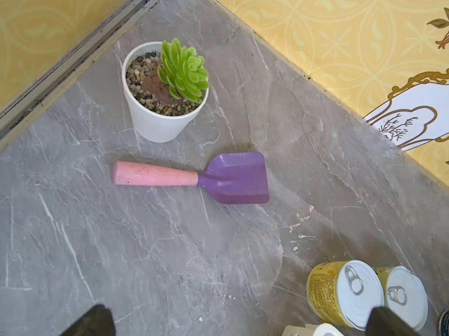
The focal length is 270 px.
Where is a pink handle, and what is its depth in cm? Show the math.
Location: (128, 172)
Endpoints: (112, 172), (198, 176)
Span in the image = √((198 − 112)² + (176 − 172)²) = 86 px
Real span ≈ 10.2 cm
Depth = focal length × real span / span in the image = 270 × 10.2 / 86 = 32.0 cm
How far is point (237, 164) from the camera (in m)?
0.375
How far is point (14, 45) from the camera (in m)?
0.301
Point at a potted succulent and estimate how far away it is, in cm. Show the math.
Location: (165, 74)
Endpoints: (127, 101), (208, 76)
Span in the image = √((208 − 127)² + (101 − 76)²) = 85 px
Real span ≈ 8.6 cm
Depth = focal length × real span / span in the image = 270 × 8.6 / 85 = 27.3 cm
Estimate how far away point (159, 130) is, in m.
0.315
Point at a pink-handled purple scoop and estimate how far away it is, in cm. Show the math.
Location: (235, 181)
Endpoints: (119, 184), (266, 177)
Span in the image = √((266 − 119)² + (184 − 177)²) = 147 px
Real span ≈ 19.1 cm
Depth = focal length × real span / span in the image = 270 × 19.1 / 147 = 35.1 cm
